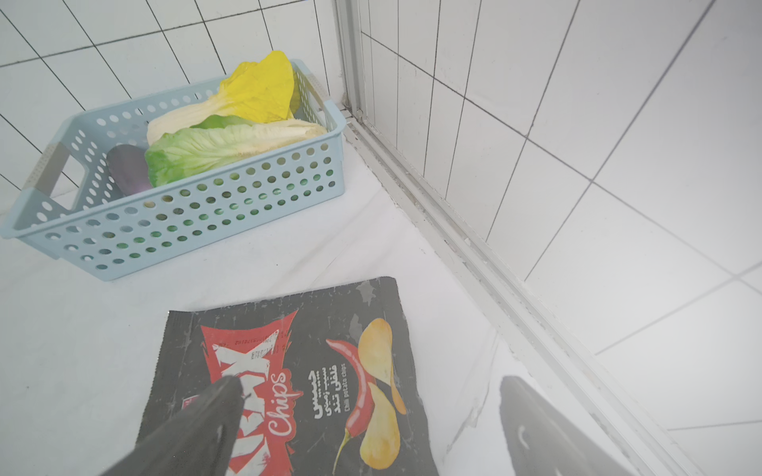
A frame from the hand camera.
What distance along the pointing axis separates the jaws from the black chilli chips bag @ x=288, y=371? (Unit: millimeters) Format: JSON {"result_mm": 72}
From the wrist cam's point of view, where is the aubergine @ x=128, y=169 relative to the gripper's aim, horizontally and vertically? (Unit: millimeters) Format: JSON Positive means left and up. {"left_mm": 288, "up_mm": 16}
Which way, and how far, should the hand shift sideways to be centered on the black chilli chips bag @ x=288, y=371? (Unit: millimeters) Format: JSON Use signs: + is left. {"left_mm": 62}
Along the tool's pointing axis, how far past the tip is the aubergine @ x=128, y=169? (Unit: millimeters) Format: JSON {"result_mm": 249}
